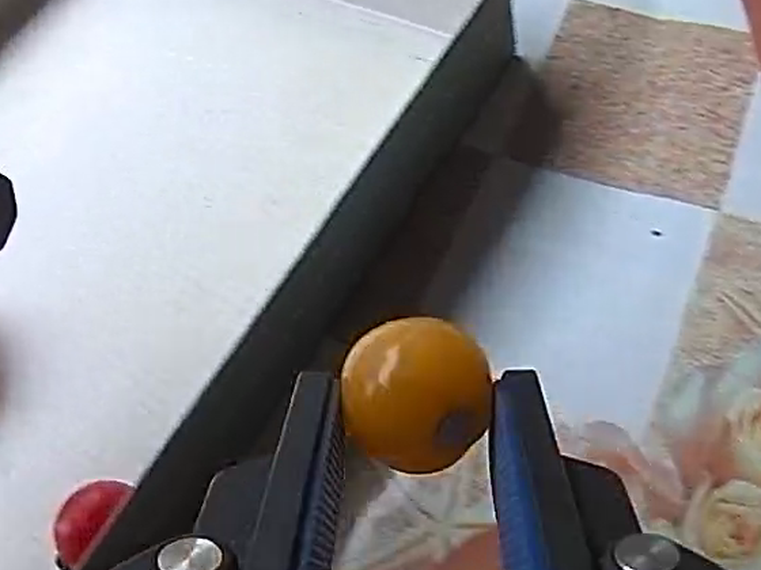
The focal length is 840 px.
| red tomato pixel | (90, 517) |
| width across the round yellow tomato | 0.022 metres |
